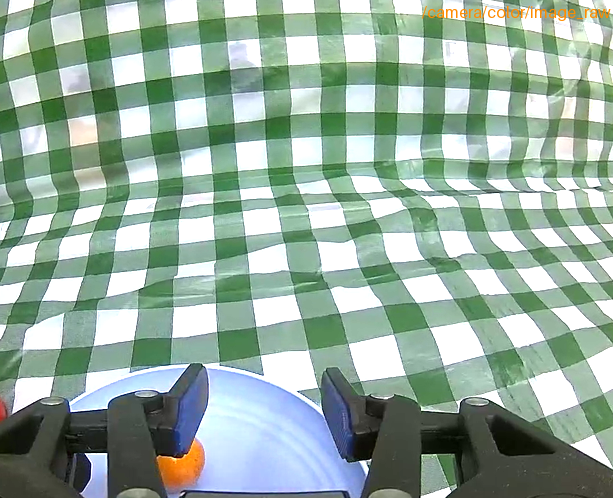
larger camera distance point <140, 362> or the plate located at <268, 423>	point <140, 362>
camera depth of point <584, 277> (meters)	0.36
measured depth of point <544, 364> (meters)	0.27
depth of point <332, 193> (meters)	0.45
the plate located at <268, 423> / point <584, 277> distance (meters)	0.33
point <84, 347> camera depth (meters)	0.28
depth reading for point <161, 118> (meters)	0.42
